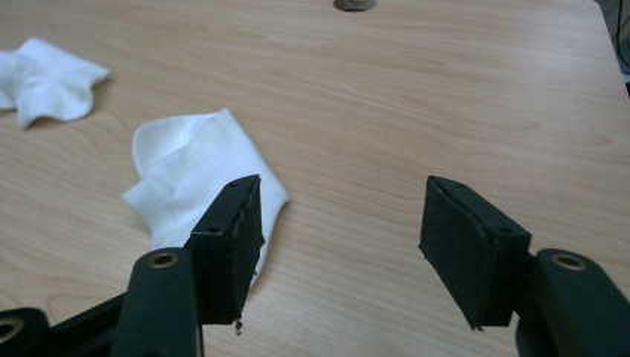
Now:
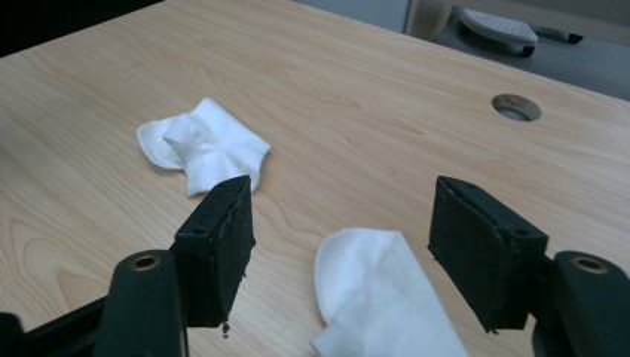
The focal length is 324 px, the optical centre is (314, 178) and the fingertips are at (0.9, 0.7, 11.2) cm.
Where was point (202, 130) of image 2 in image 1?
[28, 64]
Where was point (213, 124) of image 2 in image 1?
[40, 58]
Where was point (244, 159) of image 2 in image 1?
[75, 83]
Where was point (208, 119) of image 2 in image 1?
[35, 55]
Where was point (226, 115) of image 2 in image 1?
[57, 50]
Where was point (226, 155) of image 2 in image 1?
[58, 83]
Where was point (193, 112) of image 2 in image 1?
[17, 51]
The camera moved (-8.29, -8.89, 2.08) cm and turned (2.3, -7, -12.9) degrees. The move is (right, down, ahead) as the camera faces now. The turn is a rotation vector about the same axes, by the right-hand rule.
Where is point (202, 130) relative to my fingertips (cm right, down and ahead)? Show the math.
Same point in image 1: (28, 64)
Lens distortion: small
Corrected for the turn = (28, 64) rotated by (-2.3, 7, 12.9) degrees = (122, 37)
Disparity in y = 37 - 130 = -93 px
Pixels from centre = 37 - 178 = -141 px
Depth = (focal length · move down - pixels from centre · move ahead) / disparity = (324 · (-8.89) - (-141) · 2.08) / (-93) = (-2880.36 - (-293.28)) / (-93) = -2587.08 / (-93) = 27.8 cm
Right of the camera = (x - centre x) · depth / focal length = (202 - 314) · 27.8 / 324 = -9.6 cm
Down from the camera = (y - centre y) · depth / focal length = (130 - 178) · 27.8 / 324 = -4.1 cm
From the fingertips = (right, down, depth) - fingertips = (-9.6, -4.1, 27.8) - (0.9, 0.7, 11.2) = (-10.5, -4.8, 16.6) cm
Would closing now pinch that exact spot? no
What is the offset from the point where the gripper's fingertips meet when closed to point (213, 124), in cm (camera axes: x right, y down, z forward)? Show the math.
Same point in image 1: (40, 58)
Lens distortion: small
Corrected for the turn = (40, 58) rotated by (-2.3, 7, 12.9) degrees = (133, 34)
Disparity in y = 34 - 124 = -90 px
Pixels from centre = 34 - 178 = -144 px
Depth = (focal length · move down - pixels from centre · move ahead) / disparity = (324 · (-8.89) - (-144) · 2.08) / (-90) = (-2880.36 - (-299.52)) / (-90) = -2580.84 / (-90) = 28.7 cm
Right of the camera = (x - centre x) · depth / focal length = (213 - 314) · 28.7 / 324 = -8.9 cm
Down from the camera = (y - centre y) · depth / focal length = (124 - 178) · 28.7 / 324 = -4.8 cm
From the fingertips = (right, down, depth) - fingertips = (-8.9, -4.8, 28.7) - (0.9, 0.7, 11.2) = (-9.8, -5.5, 17.5) cm
Would closing now pinch that exact spot? no
